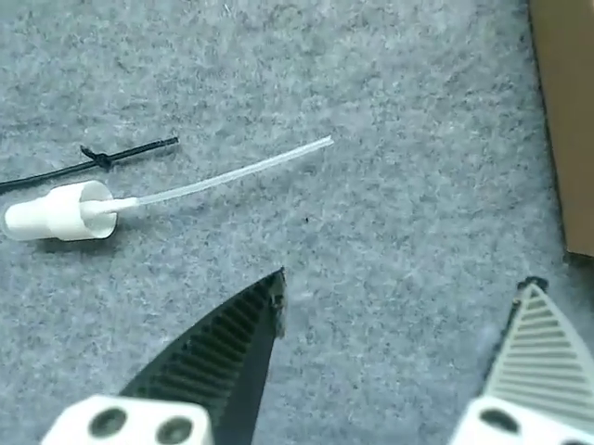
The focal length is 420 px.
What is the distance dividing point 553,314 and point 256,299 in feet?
0.254

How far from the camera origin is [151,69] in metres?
0.173

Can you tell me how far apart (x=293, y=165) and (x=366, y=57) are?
1.96 inches

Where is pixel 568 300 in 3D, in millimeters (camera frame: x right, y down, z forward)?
(101, 29, 156)

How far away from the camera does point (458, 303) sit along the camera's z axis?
0.161 m

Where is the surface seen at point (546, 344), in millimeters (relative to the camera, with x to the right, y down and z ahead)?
(56, 28, 95)

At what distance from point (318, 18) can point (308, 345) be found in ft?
0.423

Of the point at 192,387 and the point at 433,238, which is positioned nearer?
the point at 192,387

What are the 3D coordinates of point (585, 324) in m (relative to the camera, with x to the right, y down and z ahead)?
(0.107, 0.038, 0.155)

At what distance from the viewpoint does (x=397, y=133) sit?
0.529 feet

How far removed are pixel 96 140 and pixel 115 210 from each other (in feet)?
0.110

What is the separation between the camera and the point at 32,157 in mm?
181

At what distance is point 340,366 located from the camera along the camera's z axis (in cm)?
16.7

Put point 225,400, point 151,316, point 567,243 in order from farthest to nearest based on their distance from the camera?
point 151,316, point 567,243, point 225,400

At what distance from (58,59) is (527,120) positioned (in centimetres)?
19.0

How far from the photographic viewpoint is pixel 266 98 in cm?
16.7

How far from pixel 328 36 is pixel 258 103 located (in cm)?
3.7

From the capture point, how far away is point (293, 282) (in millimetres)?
168

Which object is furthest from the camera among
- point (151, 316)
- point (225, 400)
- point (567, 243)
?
point (151, 316)

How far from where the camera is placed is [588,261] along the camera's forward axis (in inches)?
6.08

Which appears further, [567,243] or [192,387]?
[567,243]

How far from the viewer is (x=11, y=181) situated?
183 mm
